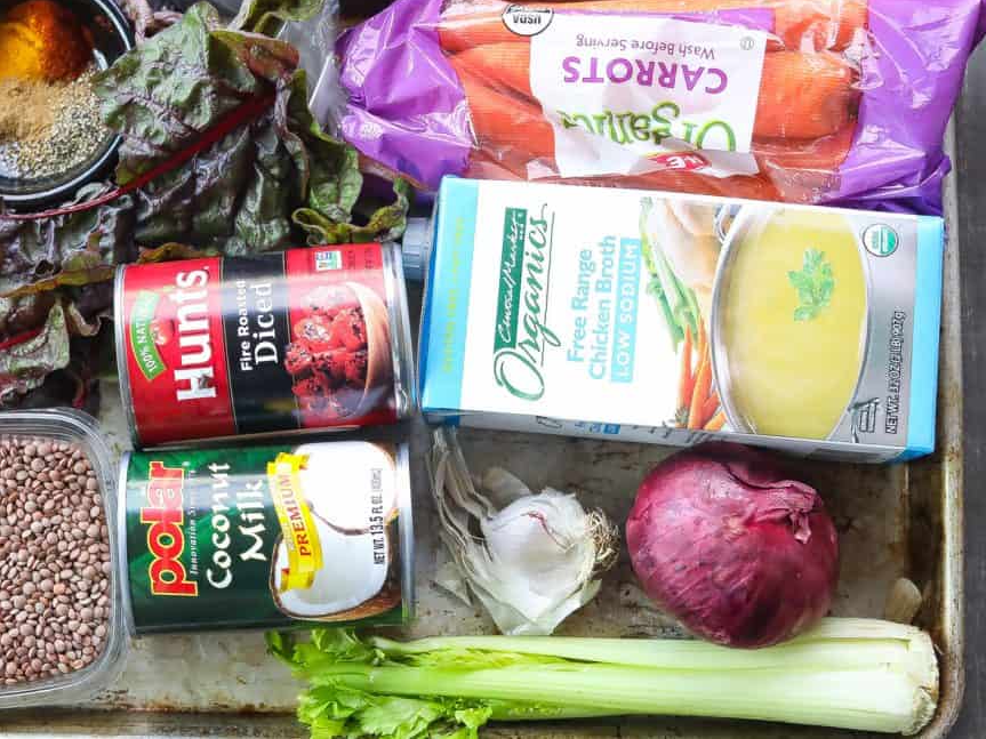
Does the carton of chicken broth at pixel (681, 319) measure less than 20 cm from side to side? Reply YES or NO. YES
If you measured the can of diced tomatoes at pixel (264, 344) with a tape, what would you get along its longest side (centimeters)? 10.9
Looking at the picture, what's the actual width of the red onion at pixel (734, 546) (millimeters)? 85
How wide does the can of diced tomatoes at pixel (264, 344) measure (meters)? 0.066
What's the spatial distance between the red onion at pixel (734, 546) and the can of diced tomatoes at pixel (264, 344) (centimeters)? 19.1
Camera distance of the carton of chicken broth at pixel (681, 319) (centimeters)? 59.0
